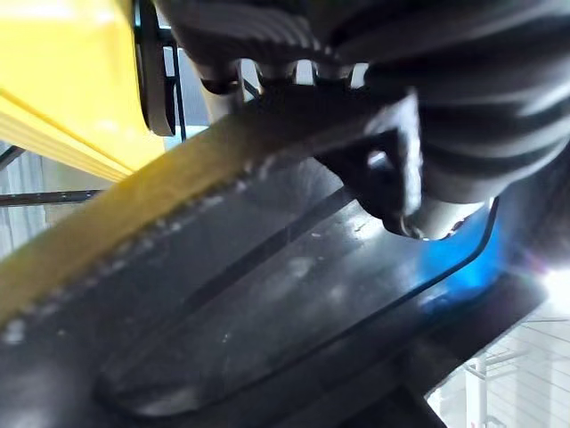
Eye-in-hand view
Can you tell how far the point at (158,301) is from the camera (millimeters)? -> 80mm
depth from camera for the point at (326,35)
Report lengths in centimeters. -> 4.6cm
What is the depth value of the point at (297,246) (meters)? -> 0.118m
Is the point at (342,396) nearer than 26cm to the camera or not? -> yes
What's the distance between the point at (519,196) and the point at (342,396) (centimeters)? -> 14.4cm
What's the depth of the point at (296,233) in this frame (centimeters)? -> 12.6cm
